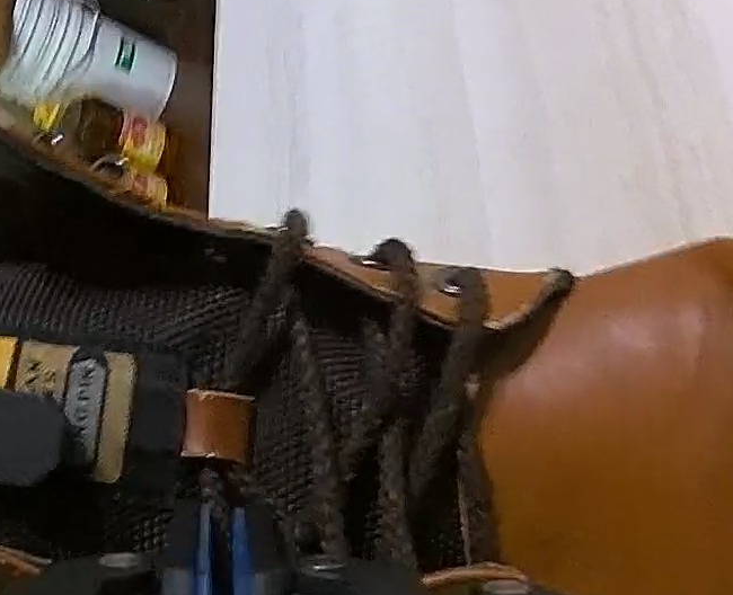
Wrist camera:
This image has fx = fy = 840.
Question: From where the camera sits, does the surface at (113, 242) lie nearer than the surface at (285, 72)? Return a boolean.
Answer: true

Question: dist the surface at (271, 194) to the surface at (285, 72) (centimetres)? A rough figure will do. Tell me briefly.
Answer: Straight-line distance, the surface at (271, 194) to the surface at (285, 72): 7 centimeters.

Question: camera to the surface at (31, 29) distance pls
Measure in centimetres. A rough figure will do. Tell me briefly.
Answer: Measured from the camera, the surface at (31, 29) is 195 centimeters away.

